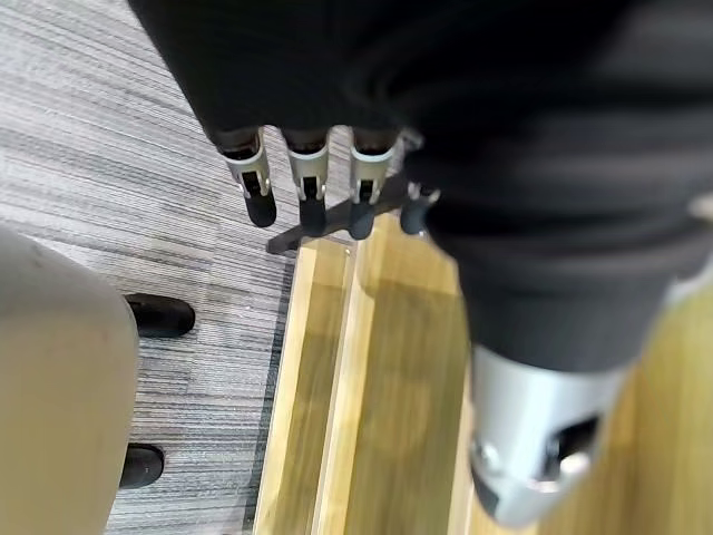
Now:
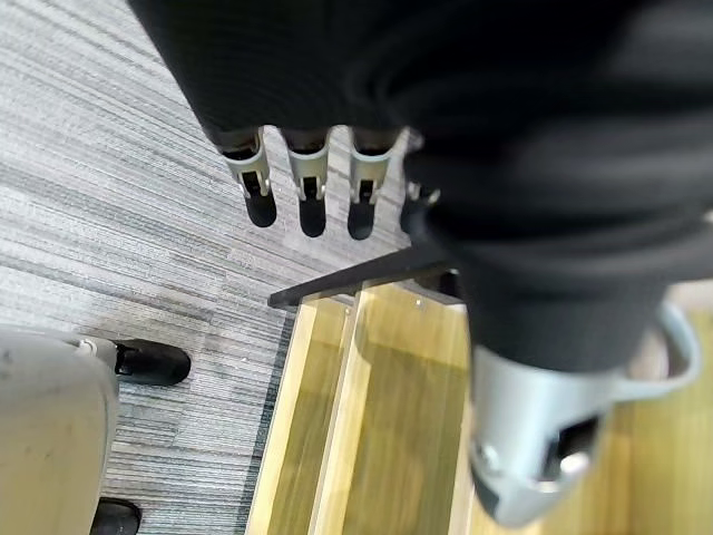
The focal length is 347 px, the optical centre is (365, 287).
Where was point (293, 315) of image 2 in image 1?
[293, 261]
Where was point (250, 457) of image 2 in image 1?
[262, 399]
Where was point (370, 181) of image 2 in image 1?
on the gripper
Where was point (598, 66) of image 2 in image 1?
on the gripper
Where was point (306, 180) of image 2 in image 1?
on the gripper
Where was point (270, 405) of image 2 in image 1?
[277, 350]
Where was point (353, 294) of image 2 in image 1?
hidden
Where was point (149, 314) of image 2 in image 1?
[147, 268]
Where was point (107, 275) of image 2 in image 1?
[97, 230]
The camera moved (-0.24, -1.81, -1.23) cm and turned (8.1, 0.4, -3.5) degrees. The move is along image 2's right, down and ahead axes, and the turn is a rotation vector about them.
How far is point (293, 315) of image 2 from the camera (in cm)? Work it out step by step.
Same point in image 1: (293, 261)
Lens distortion: small
With the camera's turn undone = (293, 261) rotated by (-8.1, -0.4, 3.5) degrees = (291, 306)
Shift in y = 306 - 315 = -9 px, too small to triangulate
Depth ≈ 64.6 cm
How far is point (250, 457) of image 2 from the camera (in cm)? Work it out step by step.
Same point in image 1: (262, 399)
Lens distortion: small
With the camera's turn undone = (262, 399) rotated by (-8.1, -0.4, 3.5) degrees = (245, 449)
Shift in y = 449 - 457 = -8 px, too small to triangulate
Depth ≈ 59.2 cm
